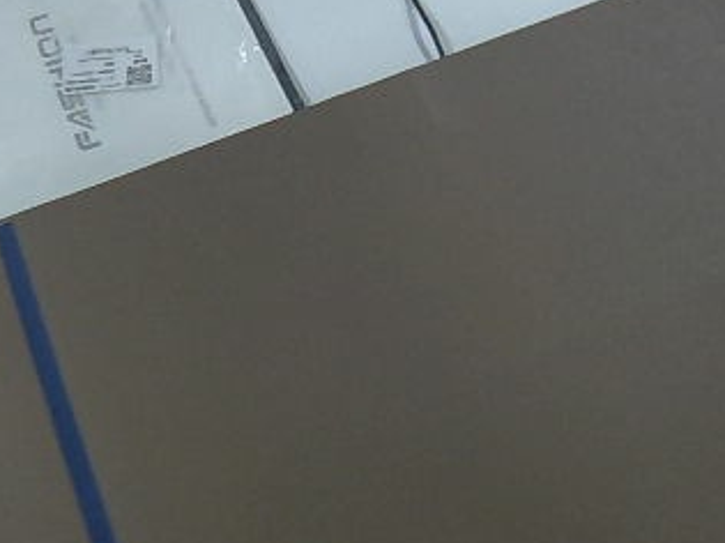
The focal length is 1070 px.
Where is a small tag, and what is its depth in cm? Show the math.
Position in the image: (118, 67)
Endpoints: (63, 71), (157, 62)
Apparent size = √((157 - 63)² + (71 - 62)²) = 94 px
True size ≈ 5.9 cm
Distance = focal length · true size / apparent size = 1070 · 5.9 / 94 = 67.2 cm
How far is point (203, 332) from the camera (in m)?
0.470
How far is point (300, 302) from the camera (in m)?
0.472
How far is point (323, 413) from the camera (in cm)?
45.0
